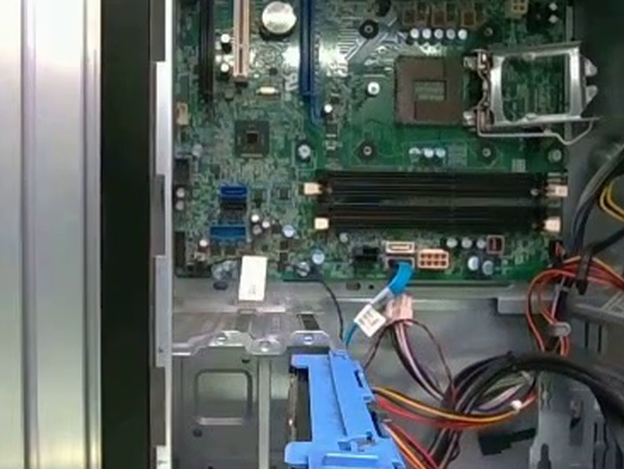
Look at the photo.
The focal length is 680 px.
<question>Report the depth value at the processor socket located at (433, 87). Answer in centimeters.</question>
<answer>42.2 cm</answer>
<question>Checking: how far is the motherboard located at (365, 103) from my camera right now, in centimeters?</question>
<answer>42.1 cm</answer>
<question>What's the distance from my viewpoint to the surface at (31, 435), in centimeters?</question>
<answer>42.8 cm</answer>
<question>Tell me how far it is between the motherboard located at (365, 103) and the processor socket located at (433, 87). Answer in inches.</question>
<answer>1.7 in</answer>
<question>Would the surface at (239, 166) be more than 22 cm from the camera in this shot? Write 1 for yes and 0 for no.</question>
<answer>1</answer>
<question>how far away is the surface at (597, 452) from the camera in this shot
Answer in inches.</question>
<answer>15.2 in</answer>
